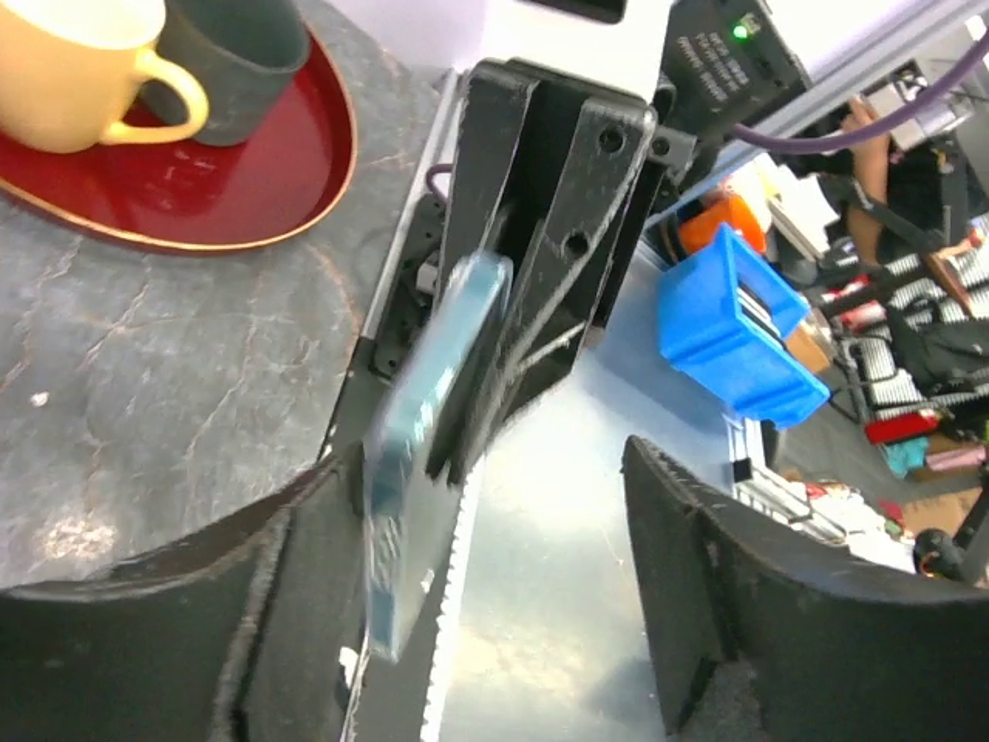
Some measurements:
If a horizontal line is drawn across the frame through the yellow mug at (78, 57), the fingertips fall below it.
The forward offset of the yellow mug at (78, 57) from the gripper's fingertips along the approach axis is 221 mm.
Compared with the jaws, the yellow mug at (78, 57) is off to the left.
